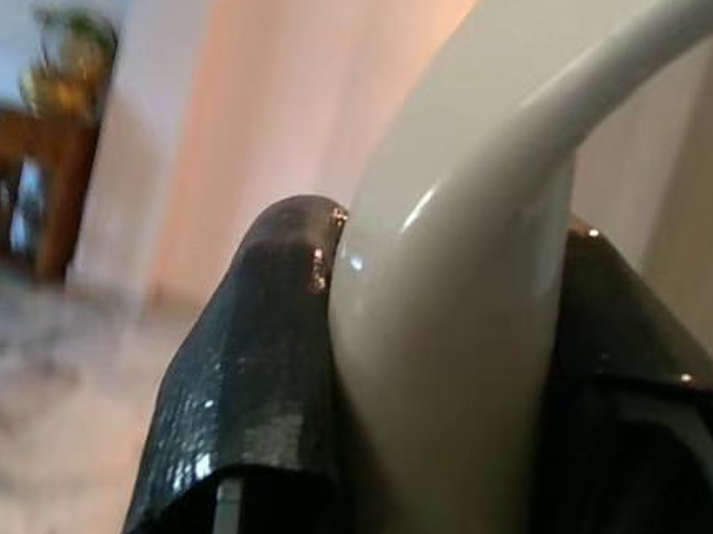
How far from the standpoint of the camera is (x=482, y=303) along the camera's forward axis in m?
0.056

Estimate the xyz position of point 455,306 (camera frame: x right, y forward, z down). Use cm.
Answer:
(0.8, 5.6, 0.3)

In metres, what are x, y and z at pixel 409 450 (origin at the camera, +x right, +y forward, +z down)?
(0.004, 0.061, 0.016)

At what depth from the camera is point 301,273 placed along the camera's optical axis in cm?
6.7

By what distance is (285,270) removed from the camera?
6.7 centimetres

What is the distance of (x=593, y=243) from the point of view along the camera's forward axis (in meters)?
0.079

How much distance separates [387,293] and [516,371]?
0.014 metres

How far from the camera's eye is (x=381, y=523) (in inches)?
2.52

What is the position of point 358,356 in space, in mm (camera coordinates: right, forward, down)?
(0, 58, 7)

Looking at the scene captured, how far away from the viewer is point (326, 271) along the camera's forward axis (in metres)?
0.067

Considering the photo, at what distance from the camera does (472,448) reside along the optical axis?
62 mm

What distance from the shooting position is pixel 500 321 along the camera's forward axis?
0.057 meters

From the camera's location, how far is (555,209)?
56 millimetres
